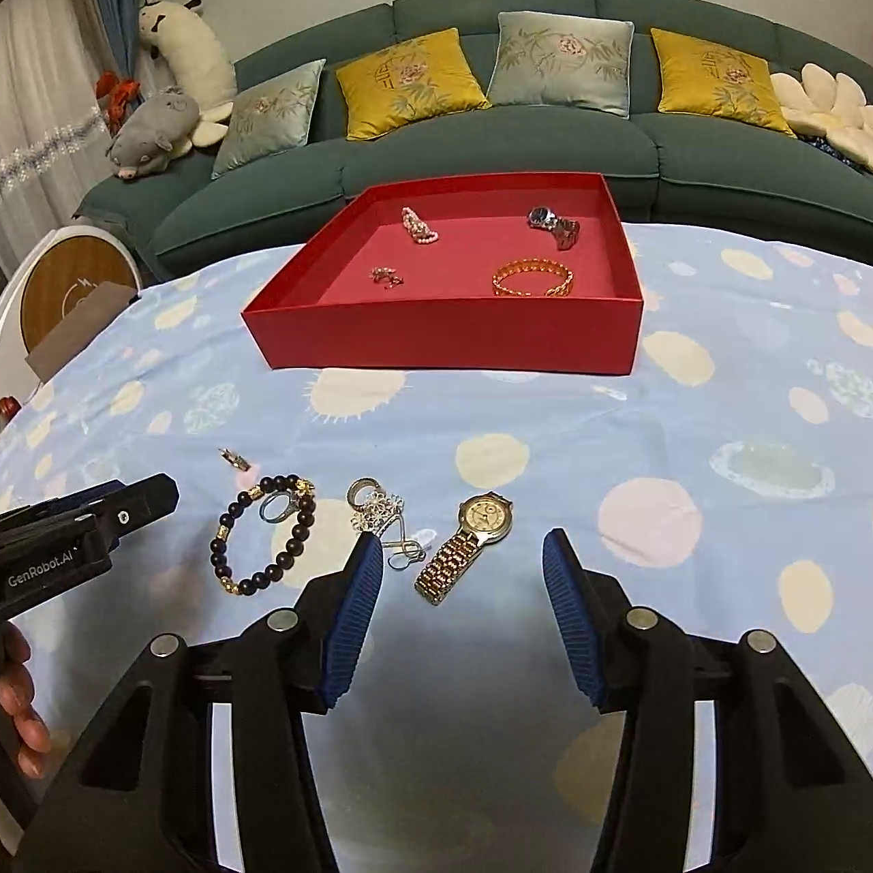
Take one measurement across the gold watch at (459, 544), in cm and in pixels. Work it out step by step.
True size ≈ 5.4 cm
Edge pixels: (416, 589), (504, 498)
Size in the image = sqrt((504 - 416)^2 + (589 - 498)^2) = 127 px
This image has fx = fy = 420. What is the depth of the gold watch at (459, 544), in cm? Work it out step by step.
Distance = focal length * true size / size in the image = 420 * 5.4 / 127 = 17.9 cm
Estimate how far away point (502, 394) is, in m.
0.227
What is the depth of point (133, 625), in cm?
16.1
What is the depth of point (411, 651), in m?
0.147
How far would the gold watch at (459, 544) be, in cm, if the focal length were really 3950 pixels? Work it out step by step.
Distance = focal length * true size / size in the image = 3950 * 5.4 / 127 = 168.0 cm
